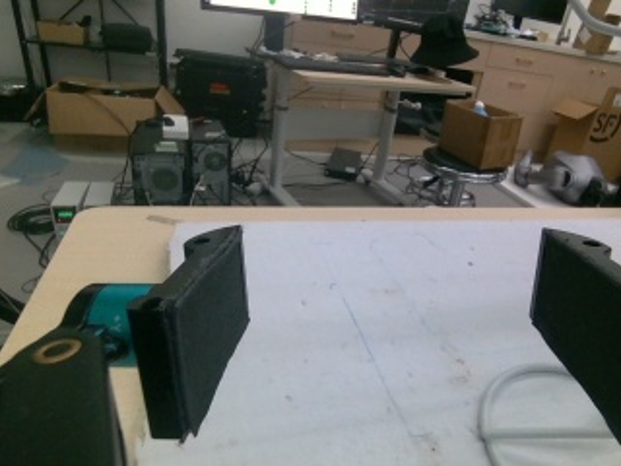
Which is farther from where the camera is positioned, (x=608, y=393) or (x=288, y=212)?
(x=288, y=212)

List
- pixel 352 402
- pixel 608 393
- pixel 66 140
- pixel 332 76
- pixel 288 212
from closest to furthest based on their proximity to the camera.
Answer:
pixel 608 393, pixel 352 402, pixel 288 212, pixel 332 76, pixel 66 140

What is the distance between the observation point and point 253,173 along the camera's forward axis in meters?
2.163

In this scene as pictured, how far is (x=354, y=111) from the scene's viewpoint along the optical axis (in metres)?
2.036

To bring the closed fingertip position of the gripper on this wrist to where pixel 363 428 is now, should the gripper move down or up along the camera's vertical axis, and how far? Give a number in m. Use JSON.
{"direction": "down", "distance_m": 0.102}

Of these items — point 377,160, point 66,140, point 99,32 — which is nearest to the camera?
point 377,160

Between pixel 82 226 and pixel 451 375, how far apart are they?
375 millimetres

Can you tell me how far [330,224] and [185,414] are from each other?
1.271ft

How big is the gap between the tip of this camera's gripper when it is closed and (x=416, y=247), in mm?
326

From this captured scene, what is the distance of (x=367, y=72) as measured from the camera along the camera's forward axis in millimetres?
1580

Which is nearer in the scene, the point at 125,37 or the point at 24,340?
the point at 24,340

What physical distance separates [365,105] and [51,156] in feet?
5.265

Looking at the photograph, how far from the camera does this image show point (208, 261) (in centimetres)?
8.3

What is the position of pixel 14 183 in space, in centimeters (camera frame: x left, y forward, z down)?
(127.3, 193.7, -21.4)

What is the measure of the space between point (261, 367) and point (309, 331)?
0.155 feet

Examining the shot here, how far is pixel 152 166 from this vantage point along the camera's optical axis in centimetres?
143.6

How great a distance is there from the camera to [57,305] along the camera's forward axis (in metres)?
0.334

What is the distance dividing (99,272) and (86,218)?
10.9cm

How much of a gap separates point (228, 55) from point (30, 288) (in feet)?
6.195

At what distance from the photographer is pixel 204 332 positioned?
0.254 feet

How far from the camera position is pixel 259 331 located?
0.980ft

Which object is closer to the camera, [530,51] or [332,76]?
[332,76]

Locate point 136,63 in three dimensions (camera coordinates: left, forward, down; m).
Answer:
(1.101, 2.793, -1.086)

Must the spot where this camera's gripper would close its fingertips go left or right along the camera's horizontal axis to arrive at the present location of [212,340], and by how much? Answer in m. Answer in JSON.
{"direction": "left", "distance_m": 0.038}

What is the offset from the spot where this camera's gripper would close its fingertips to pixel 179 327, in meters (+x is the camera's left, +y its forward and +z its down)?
(0.041, -0.043, 0.007)

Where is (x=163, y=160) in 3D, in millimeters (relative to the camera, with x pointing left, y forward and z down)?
(478, 1435, -240)

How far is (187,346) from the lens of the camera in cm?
7.1
